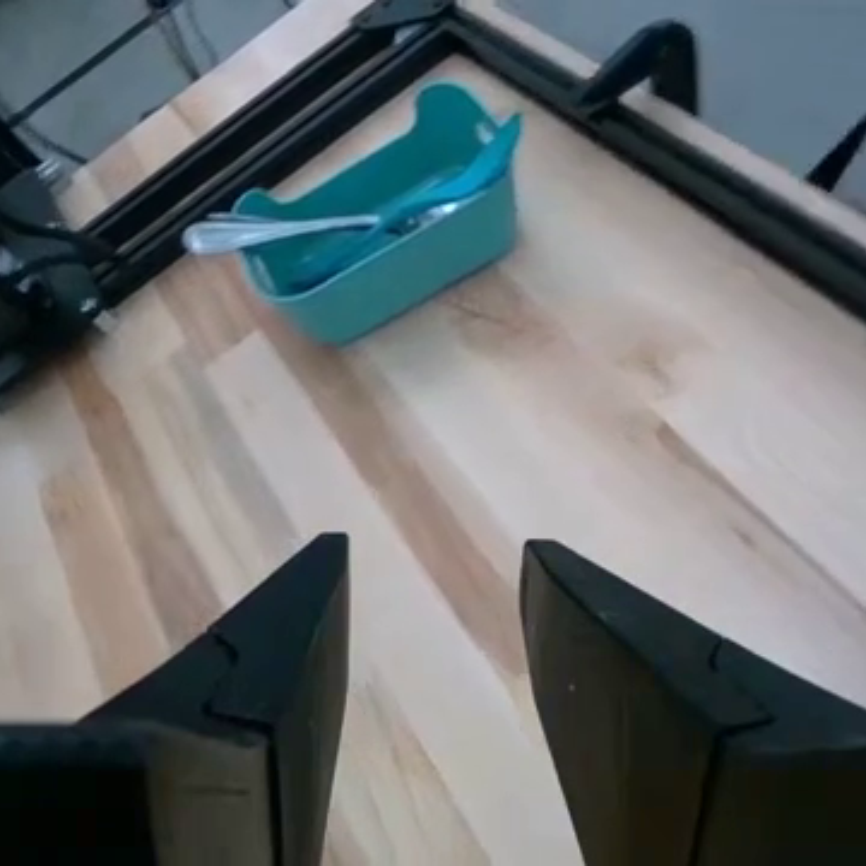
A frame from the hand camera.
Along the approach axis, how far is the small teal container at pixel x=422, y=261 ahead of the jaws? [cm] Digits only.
33.3
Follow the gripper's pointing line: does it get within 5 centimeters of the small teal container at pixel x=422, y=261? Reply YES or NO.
YES
